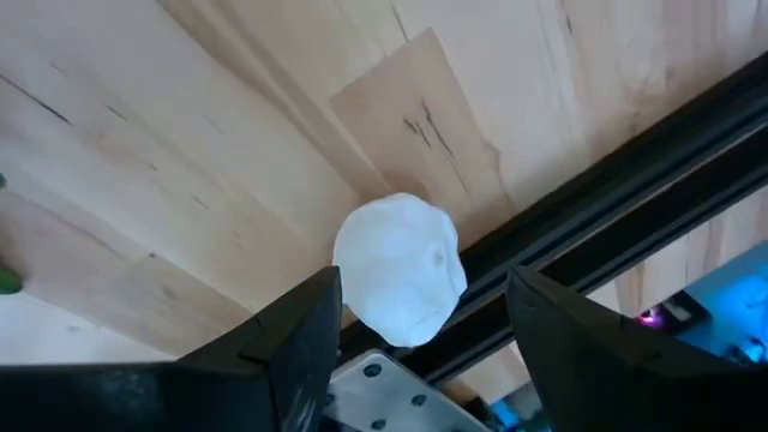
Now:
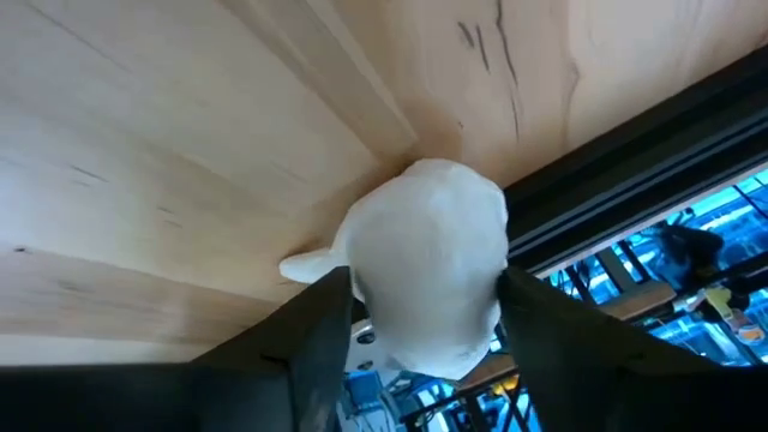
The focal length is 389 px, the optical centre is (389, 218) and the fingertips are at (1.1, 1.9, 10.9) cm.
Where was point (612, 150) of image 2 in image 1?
[548, 207]
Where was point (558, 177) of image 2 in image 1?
[511, 228]
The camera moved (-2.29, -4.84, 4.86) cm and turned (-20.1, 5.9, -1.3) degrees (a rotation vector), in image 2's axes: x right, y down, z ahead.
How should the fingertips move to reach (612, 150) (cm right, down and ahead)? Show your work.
In image 1: (548, 207)
Lens distortion: small
Without the rotation = (548, 207) rotated by (20.1, -5.9, 1.3) degrees = (514, 70)
Disparity in x = 514 − 612 = -98 px
Pixels from centre = 514 − 389 = 125 px
Depth = (focal length × move right − pixels from centre × move ahead) / disparity = (389 × (-2.29) − 125 × 4.86) / (-98) = (-890.81 − 607.5) / (-98) = -1498.31 / (-98) = 15.3 cm
Right of the camera = (x − centre x) × depth / focal length = (612 − 389) × 15.3 / 389 = 8.8 cm
Down from the camera = (y − centre y) × depth / focal length = (150 − 218) × 15.3 / 389 = -2.7 cm
Offset = (right, down, depth) − fingertips = (8.8, -2.7, 15.3) − (1.1, 1.9, 10.9) = (7.7, -4.6, 4.4) cm
Would the fingertips close on that exact spot? no
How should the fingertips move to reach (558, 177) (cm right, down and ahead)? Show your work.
In image 1: (511, 228)
Lens distortion: small
Without the rotation = (511, 228) rotated by (20.1, -5.9, 1.3) degrees = (474, 91)
Disparity in y = 91 − 177 = -86 px
Pixels from centre = 91 − 218 = -127 px
Depth = (focal length × move down − pixels from centre × move ahead) / disparity = (389 × (-4.84) − (-127) × 4.86) / (-86) = (-1882.76 − (-617.22)) / (-86) = -1265.54 / (-86) = 14.7 cm
Right of the camera = (x − centre x) × depth / focal length = (558 − 389) × 14.7 / 389 = 6.4 cm
Down from the camera = (y − centre y) × depth / focal length = (177 − 218) × 14.7 / 389 = -1.5 cm
Offset = (right, down, depth) − fingertips = (6.4, -1.5, 14.7) − (1.1, 1.9, 10.9) = (5.3, -3.4, 3.8) cm
Would the fingertips close on that exact spot? no
